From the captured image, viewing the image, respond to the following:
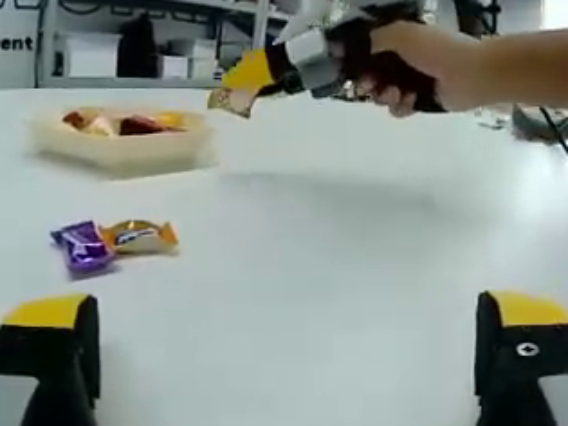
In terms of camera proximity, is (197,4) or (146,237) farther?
(197,4)

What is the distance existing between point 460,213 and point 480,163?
0.854 ft

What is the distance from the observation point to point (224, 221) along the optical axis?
0.876 ft

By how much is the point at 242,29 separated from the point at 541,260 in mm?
2901

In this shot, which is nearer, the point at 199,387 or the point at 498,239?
the point at 199,387

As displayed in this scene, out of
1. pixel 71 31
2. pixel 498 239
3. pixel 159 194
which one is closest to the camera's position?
pixel 498 239

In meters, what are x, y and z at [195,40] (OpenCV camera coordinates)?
(-0.612, -1.148, 2.347)

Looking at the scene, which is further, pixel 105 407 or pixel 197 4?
pixel 197 4

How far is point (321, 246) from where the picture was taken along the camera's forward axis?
0.245 metres

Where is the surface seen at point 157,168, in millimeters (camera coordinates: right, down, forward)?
(-119, -38, 344)

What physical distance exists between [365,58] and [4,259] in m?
0.296

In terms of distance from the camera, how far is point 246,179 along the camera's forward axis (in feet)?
1.192

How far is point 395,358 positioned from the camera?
0.148 meters

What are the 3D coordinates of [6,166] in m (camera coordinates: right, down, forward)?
(-0.274, -0.030, 0.303)

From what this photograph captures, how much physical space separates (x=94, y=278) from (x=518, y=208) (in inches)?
14.49

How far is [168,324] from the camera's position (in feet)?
0.515

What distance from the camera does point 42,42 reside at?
181.0cm

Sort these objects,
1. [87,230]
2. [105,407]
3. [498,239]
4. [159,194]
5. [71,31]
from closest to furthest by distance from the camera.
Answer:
[105,407]
[87,230]
[498,239]
[159,194]
[71,31]

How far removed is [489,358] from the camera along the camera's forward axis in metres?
0.084

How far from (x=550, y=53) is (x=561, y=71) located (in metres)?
0.016

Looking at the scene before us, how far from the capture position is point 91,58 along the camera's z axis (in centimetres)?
180.0

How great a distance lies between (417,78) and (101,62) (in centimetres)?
205.6

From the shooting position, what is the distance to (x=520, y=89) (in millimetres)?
242
